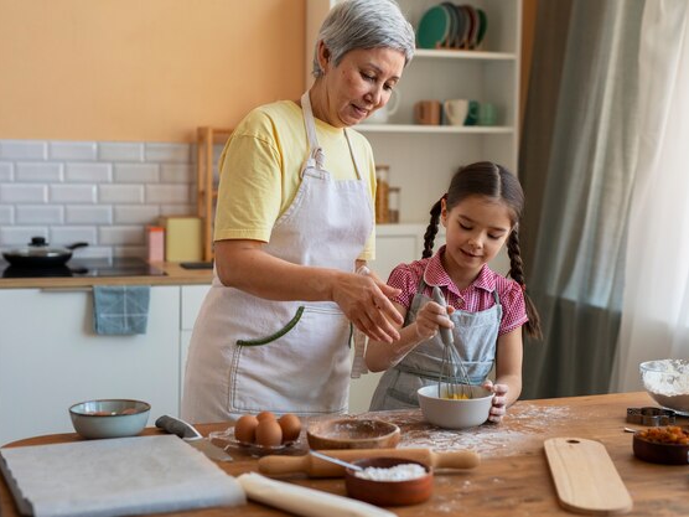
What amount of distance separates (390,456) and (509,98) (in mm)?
3153

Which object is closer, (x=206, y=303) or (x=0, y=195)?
(x=206, y=303)

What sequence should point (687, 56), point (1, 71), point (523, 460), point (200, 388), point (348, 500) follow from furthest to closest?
point (1, 71), point (687, 56), point (200, 388), point (523, 460), point (348, 500)

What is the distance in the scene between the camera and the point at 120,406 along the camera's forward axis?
2.02 m

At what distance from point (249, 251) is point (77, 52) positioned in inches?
98.5

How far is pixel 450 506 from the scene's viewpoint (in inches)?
64.0

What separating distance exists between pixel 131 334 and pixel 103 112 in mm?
1121

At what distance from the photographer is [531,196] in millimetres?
4605

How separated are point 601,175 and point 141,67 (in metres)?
2.04

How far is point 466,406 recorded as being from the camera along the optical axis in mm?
2048

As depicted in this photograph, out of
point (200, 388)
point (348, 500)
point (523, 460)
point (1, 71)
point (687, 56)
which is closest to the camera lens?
point (348, 500)

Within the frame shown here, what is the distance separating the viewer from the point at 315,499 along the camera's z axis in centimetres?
156

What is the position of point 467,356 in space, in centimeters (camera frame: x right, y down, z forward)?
(30, 24, 249)

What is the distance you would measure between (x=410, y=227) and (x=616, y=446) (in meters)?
2.58

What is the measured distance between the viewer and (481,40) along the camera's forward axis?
470cm

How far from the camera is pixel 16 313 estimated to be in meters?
3.73

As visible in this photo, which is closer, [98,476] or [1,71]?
[98,476]

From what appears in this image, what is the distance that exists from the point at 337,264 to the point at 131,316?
1581mm

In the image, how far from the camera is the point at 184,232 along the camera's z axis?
4.45 meters

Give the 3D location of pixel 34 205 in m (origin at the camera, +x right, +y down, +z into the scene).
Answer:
(-1.35, -0.23, 4.39)

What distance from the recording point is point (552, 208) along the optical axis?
4.35 m

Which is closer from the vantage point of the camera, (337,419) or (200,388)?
(337,419)

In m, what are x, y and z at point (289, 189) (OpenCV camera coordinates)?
(-0.13, -0.16, 2.38)
